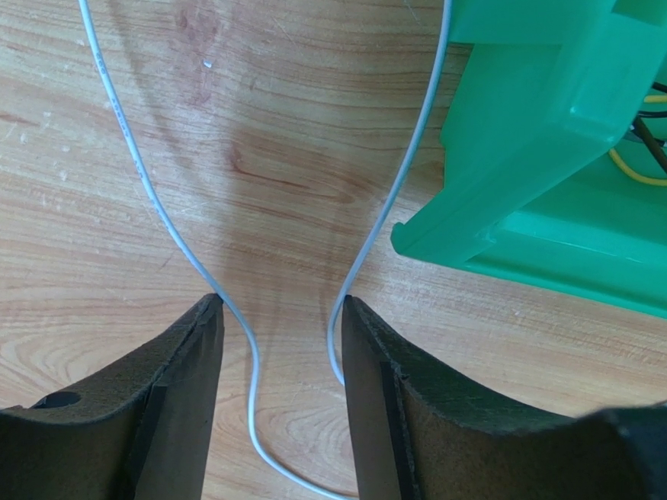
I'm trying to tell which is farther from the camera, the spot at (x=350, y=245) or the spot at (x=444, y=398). The spot at (x=350, y=245).
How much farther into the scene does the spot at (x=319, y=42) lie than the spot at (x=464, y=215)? About 3.7 cm.
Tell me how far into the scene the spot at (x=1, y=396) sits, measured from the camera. About 17.0 cm.
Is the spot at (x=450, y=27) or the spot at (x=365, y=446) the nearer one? The spot at (x=365, y=446).
